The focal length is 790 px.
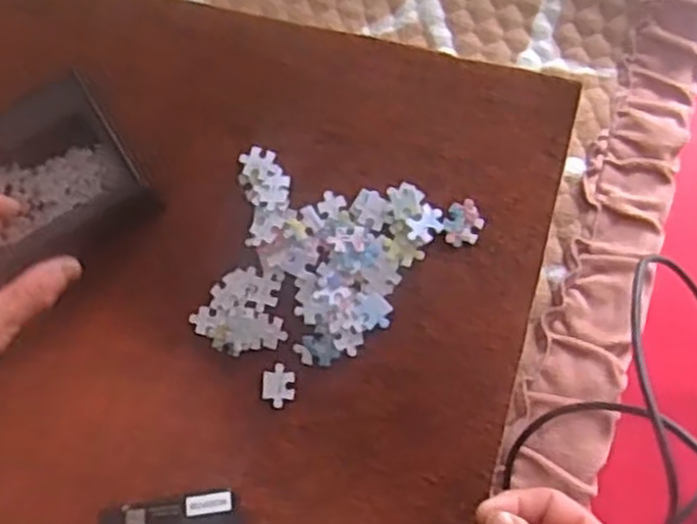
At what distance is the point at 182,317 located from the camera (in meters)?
0.538

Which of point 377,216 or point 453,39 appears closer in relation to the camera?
point 377,216

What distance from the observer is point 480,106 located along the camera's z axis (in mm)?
512

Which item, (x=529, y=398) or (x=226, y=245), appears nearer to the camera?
(x=529, y=398)

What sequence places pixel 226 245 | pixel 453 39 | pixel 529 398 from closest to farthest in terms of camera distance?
pixel 529 398, pixel 226 245, pixel 453 39

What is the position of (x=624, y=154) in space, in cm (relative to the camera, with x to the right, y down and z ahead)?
(19.3, -7.5, 53.8)

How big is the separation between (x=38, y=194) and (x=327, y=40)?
0.707ft

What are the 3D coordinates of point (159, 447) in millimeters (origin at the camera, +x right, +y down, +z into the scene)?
(-119, 118, 512)

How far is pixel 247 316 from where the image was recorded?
52.8cm

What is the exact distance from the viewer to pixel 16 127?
1.663 feet

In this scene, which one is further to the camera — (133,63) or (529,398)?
(133,63)

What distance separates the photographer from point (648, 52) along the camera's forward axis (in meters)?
0.586

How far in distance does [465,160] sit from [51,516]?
33.7cm

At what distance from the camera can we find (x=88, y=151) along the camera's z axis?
545 millimetres

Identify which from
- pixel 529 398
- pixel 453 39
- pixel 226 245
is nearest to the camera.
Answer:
pixel 529 398

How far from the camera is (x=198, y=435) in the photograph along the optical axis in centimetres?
51.6

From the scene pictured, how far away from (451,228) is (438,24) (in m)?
0.187

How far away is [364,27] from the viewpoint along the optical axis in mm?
603

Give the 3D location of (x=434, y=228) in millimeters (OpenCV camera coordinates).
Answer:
(56, -22, 504)

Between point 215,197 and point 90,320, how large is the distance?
0.383ft

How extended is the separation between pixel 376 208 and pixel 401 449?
0.509 feet

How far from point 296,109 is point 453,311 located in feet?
0.565

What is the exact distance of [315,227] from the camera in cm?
52.2
